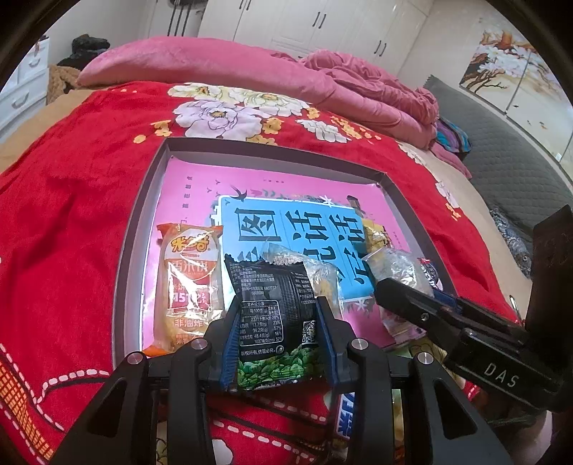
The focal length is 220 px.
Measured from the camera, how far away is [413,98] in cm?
65.7

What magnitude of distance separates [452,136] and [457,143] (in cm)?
5.7

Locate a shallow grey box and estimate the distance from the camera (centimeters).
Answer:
[272, 150], 24.1 centimeters

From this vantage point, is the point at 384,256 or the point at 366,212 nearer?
the point at 384,256

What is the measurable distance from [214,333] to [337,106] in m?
0.67

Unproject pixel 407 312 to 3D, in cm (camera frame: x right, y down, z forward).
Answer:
(7.3, 3.9, 11.1)

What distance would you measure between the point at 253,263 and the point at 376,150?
0.42 metres

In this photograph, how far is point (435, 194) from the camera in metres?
0.40

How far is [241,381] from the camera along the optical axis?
0.09 metres

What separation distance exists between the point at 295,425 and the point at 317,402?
0.89 inches

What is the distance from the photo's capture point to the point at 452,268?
0.28m

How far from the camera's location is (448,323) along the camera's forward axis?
0.08 m

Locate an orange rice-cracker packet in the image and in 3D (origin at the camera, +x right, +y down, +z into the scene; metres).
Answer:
[190,283], at (-0.054, 0.022, 0.120)

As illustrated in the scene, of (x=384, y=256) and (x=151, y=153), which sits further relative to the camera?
(x=151, y=153)

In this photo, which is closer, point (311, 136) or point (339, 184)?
point (339, 184)

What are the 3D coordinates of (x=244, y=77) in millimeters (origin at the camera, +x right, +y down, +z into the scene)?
(-92, -411, 422)

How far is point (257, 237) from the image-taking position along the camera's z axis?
0.19 metres

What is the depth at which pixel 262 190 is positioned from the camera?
22.6 cm

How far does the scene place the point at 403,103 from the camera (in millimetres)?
671
